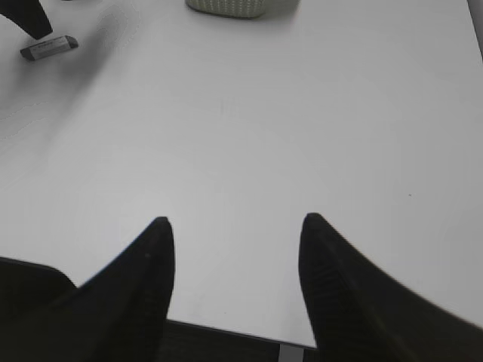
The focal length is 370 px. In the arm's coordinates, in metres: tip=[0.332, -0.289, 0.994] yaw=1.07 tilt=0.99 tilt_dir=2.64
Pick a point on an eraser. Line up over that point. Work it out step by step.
Eraser: at (50, 47)
Where the gripper would land: (233, 338)
Gap right in the picture ≈ -0.216 m
Gap up in the picture ≈ 0.320 m
Picture right, in the arm's axes = (cos(yaw), sin(yaw)) = (cos(1.07), sin(1.07)) = (0.480, 0.877)
Picture up, in the arm's axes = (-sin(yaw), cos(yaw)) = (-0.877, 0.480)
Move = gap right × picture right + gap up × picture up = -0.216 × (0.480, 0.877) + 0.320 × (-0.877, 0.480) = (-0.384, -0.036) m
New position = tip + move = (0.332, -0.289) + (-0.384, -0.036) = (-0.052, -0.325) m
Length of the move = √((-0.384)² + (-0.036)²) = 0.386 m
Lined up before moving (within 0.02 m)? 0.386 ≥ 0.02, so no
